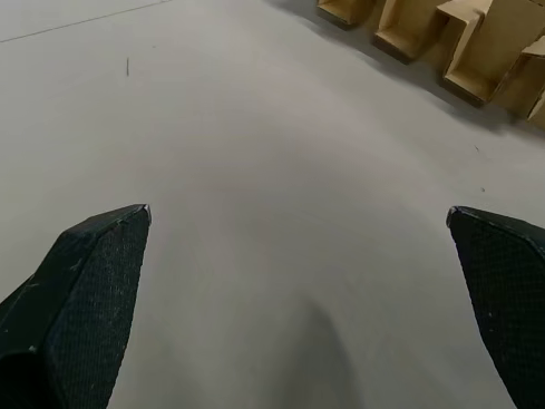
The front-to-back separation from the spot at pixel (499, 278) back to the spot at pixel (233, 252) is 5.4 cm.
Measured in 3D, the distance from the spot at pixel (499, 275) to the spot at pixel (539, 393) is 2.0 cm.
The spot at pixel (399, 58) lies at roughly 22.8 cm from the camera.
